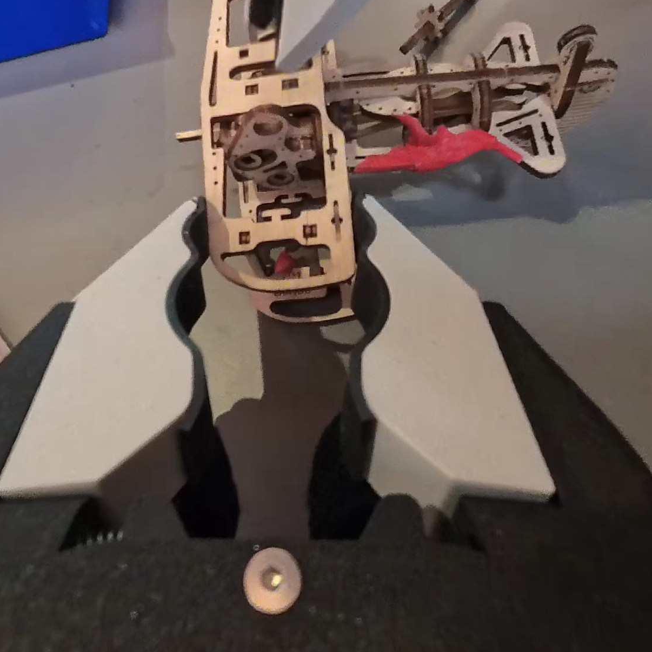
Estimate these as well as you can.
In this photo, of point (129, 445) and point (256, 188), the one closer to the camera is point (129, 445).
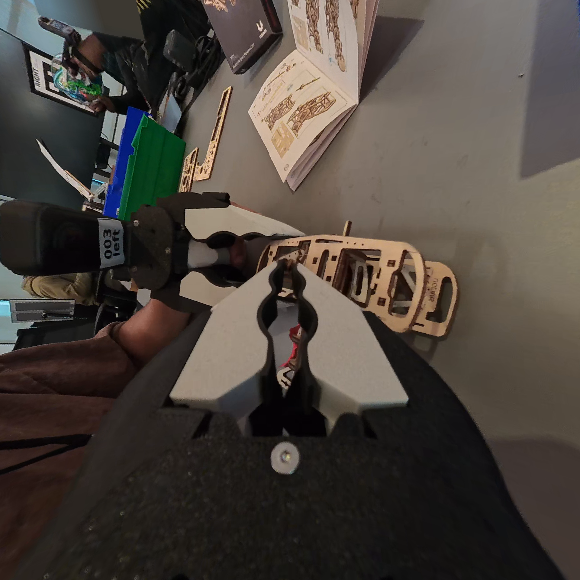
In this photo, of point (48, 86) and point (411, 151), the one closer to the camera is point (411, 151).
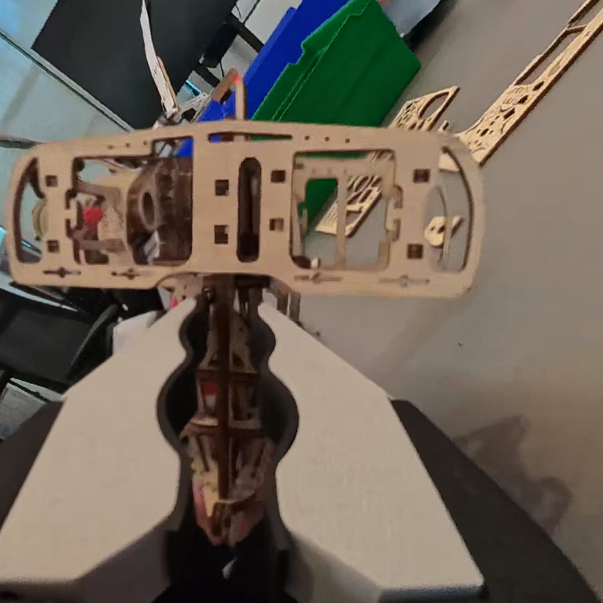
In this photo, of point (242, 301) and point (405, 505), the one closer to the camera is point (405, 505).
